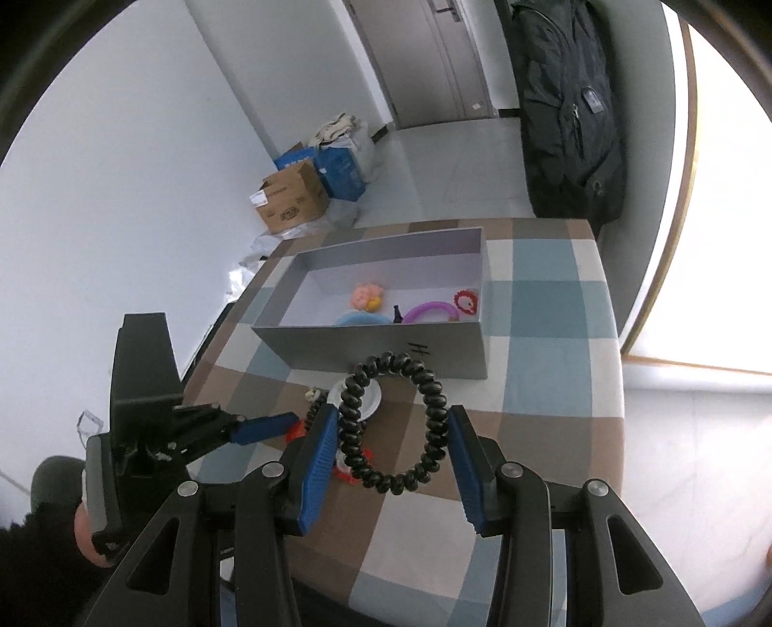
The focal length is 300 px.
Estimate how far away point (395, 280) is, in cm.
27.8
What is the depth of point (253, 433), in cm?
19.5
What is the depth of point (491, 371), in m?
0.206
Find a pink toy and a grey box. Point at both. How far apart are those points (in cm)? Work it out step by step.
Pink toy: at (368, 294), depth ≈ 26.9 cm
Grey box: at (416, 268), depth ≈ 26.0 cm
Offset across the image ≈ 4.9 cm
Depth offset = 26.9 − 26.0 = 0.9 cm
Straight-line distance = √(offset across the image² + depth offset²) = √(4.9² + 0.9²) = 5.0 cm
